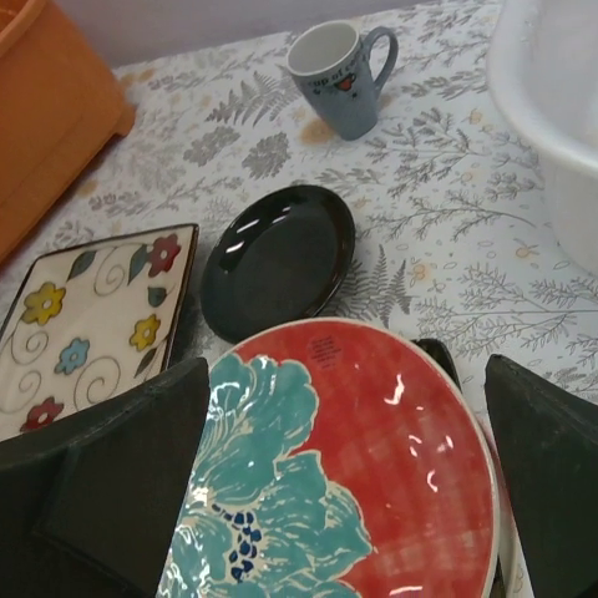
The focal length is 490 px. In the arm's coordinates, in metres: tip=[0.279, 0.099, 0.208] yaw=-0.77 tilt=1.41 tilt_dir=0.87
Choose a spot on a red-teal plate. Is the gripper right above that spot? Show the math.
Red-teal plate: pixel (351, 474)
Where the gripper would land: (441, 460)
Gap right in the picture ~ -0.054 m
Gap up in the picture ~ -0.002 m
Picture right, in the arm's axes = (cos(yaw), sin(yaw)) = (cos(-0.77), sin(-0.77)) = (0.718, -0.696)
Picture up, in the arm's axes = (-sin(yaw), cos(yaw)) = (0.696, 0.718)
Move = gap right * picture right + gap up * picture up = -0.054 * (0.718, -0.696) + (-0.002) * (0.696, 0.718) = (-0.040, 0.036) m
Target = tip + move = (0.279, 0.099) + (-0.040, 0.036) = (0.239, 0.135) m
Distance to move = sqrt((-0.040)**2 + 0.036**2) = 0.054 m
Lined up (within 0.02 m)? 0.054 >= 0.02, so no
